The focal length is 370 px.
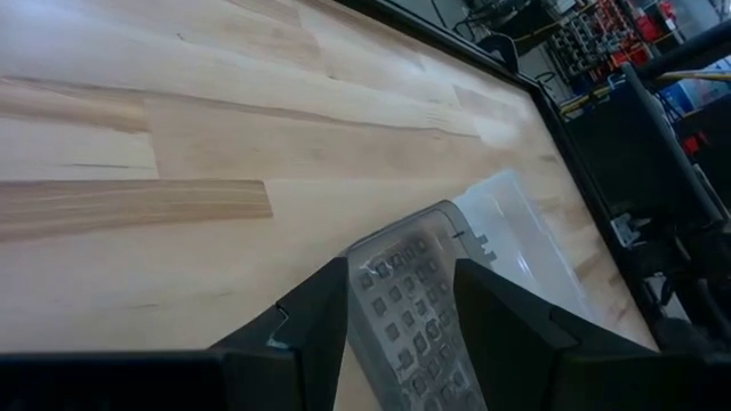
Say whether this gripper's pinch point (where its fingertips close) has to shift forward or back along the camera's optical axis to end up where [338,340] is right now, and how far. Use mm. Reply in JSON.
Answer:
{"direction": "back", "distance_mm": 22}

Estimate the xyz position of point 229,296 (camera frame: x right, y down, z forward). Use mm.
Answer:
(-60, 37, 159)

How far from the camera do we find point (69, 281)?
127 millimetres

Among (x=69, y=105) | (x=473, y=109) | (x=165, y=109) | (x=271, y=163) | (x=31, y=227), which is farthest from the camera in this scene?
(x=473, y=109)

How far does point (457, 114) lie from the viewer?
378mm

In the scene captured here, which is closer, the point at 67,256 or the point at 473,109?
the point at 67,256

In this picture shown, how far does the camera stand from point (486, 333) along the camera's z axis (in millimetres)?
83

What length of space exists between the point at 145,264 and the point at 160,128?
6.5 centimetres

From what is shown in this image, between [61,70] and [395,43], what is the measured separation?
27.1 centimetres

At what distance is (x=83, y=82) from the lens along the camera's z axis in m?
0.156

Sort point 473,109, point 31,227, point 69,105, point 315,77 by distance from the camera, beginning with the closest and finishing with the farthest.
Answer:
point 31,227 < point 69,105 < point 315,77 < point 473,109

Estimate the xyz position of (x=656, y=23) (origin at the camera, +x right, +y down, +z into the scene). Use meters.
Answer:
(1.975, -1.280, 2.513)

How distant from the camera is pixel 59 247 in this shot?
0.129 metres

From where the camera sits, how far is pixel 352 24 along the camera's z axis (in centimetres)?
31.5

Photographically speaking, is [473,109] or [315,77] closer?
[315,77]

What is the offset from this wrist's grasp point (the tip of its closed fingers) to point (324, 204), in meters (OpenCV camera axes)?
(-0.035, -0.022, 0.105)

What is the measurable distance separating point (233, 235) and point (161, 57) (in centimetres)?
9.9

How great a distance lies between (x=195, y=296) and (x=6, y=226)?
0.065 meters

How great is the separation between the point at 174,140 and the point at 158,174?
0.020 metres

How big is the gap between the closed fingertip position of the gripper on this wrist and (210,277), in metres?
0.091

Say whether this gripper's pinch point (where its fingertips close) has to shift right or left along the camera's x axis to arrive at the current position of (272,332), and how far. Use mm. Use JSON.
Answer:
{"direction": "left", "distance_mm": 26}

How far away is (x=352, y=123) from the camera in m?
0.260

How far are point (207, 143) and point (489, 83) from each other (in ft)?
1.324

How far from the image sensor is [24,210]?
5.00 inches

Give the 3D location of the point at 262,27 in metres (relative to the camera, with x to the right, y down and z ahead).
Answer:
(-0.070, -0.119, 0.240)

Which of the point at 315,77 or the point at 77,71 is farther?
the point at 315,77

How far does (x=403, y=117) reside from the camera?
1.012 feet
